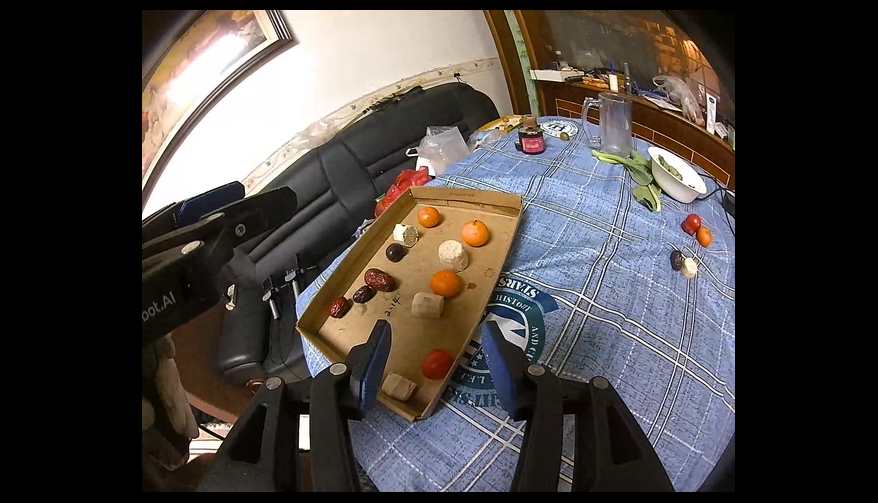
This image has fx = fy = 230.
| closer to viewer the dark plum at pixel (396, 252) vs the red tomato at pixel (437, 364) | The red tomato |
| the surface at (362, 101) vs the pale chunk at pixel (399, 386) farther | The surface at (362, 101) |
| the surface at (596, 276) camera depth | 22.3 cm |
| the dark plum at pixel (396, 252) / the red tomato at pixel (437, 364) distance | 17.4 cm |
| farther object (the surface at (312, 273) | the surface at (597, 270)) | The surface at (312, 273) |
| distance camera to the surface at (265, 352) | 76.7 cm |
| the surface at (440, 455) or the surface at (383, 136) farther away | The surface at (383, 136) |
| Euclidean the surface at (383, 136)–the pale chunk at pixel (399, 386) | 115.0 cm |
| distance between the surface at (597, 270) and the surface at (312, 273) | 105.0 cm |
